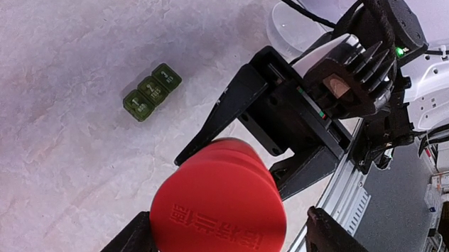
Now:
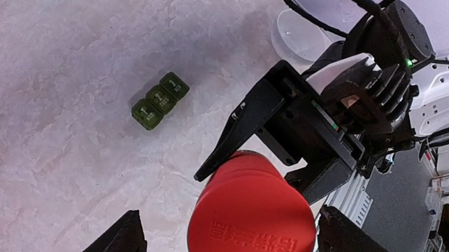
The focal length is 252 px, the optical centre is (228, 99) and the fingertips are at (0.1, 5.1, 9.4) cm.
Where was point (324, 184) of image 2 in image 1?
[309, 172]
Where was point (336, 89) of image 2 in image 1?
[317, 69]
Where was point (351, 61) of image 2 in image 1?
[335, 42]
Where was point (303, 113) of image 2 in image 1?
[287, 99]
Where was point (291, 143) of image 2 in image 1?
[278, 133]
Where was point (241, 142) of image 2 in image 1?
[223, 126]
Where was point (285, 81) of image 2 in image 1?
[270, 66]
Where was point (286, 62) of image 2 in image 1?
[272, 48]
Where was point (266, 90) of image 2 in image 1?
[249, 74]
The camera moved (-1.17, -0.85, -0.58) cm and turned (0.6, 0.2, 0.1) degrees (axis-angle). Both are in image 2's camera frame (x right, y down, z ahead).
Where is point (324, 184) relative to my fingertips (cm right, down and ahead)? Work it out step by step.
Match in image 1: (309, 172)
Lens distortion: too large to triangulate
Estimated depth ≈ 15.6 cm
Right of the camera ≈ 6.5 cm
Down from the camera ≈ 5.8 cm
Offset = (right, down, depth) - fingertips = (6.5, 5.8, 15.6) - (0.1, 5.1, 9.4) = (6.4, 0.7, 6.2) cm
Between the fingers? no
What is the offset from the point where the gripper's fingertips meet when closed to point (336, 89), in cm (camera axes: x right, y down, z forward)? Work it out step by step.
Match in image 1: (317, 69)
Lens distortion: too large to triangulate
Estimated depth ≈ 12.5 cm
Right of the camera ≈ 5.7 cm
Down from the camera ≈ -0.5 cm
Offset = (right, down, depth) - fingertips = (5.7, -0.5, 12.5) - (0.1, 5.1, 9.4) = (5.6, -5.6, 3.1) cm
Between the fingers? no
